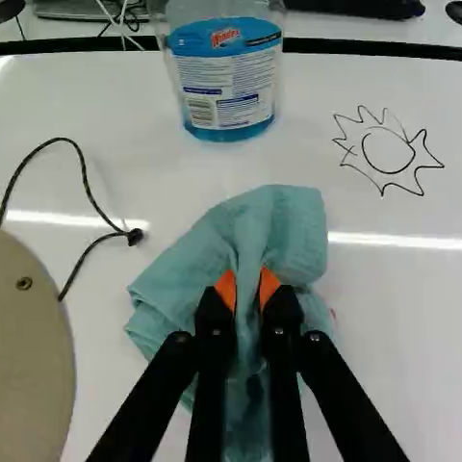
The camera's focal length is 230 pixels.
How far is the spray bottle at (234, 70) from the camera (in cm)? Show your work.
Physical size: about 10.4 cm
Edges: (167, 70), (279, 70)
Size in pixels = 279 - 167 = 112 px
Distance from the camera = focal length * physical size / size in pixels = 230 * 10.4 / 112 = 21.4 cm
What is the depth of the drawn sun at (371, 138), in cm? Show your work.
Physical size: about 12.7 cm
Edges: (336, 112), (420, 175)
Size in pixels = sqrt((420 - 336)^2 + (175 - 112)^2) = 105 px
Distance from the camera = focal length * physical size / size in pixels = 230 * 12.7 / 105 = 27.8 cm
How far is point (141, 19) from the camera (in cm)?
35.0
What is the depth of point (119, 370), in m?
0.19
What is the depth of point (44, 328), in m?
0.20
